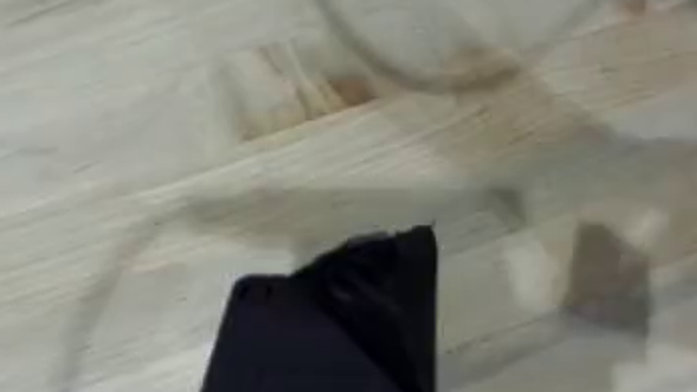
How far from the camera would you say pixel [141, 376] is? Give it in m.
From the lens, pixel [141, 376] is about 0.380m away.

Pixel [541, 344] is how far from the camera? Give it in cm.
The distance from the camera to pixel [541, 344] is 38.6cm.

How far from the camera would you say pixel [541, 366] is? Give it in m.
The distance between the lens and pixel [541, 366] is 0.385m.

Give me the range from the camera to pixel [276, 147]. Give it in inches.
The depth of pixel [276, 147] is 15.3in.

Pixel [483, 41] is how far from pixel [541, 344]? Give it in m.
In the real scene, pixel [541, 344] and pixel [483, 41] are separated by 0.168m, point to point.

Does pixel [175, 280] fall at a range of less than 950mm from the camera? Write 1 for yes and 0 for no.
1

